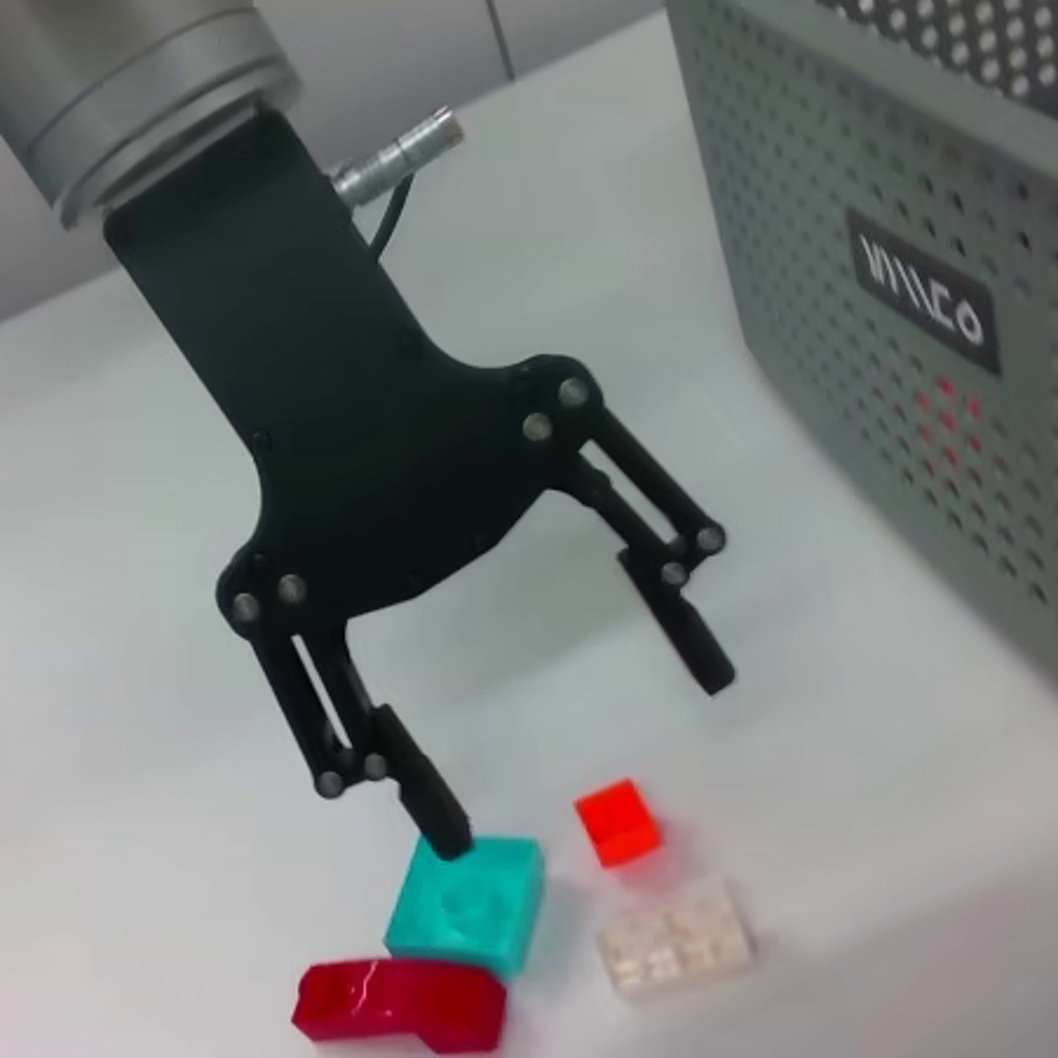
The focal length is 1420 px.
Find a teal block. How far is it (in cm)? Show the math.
Location: (468, 911)
Opposite edges: (405, 886), (536, 912)
Apparent size = √((536 - 405)² + (912 - 886)²) = 134 px
Physical size ≈ 3.2 cm
Depth = focal length × physical size / apparent size = 1420 × 3.2 / 134 = 33.9 cm
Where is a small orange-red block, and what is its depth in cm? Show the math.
Location: (620, 824)
Opposite edges: (604, 790), (636, 858)
Apparent size = √((636 - 604)² + (858 - 790)²) = 75 px
Physical size ≈ 1.7 cm
Depth = focal length × physical size / apparent size = 1420 × 1.7 / 75 = 32.2 cm
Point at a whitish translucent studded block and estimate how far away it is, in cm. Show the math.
Location: (688, 941)
Opposite edges: (607, 971), (739, 921)
Apparent size = √((739 - 607)² + (971 - 921)²) = 141 px
Physical size ≈ 3.1 cm
Depth = focal length × physical size / apparent size = 1420 × 3.1 / 141 = 31.2 cm
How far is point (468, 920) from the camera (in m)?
0.331
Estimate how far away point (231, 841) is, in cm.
38.8
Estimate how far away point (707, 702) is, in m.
0.369
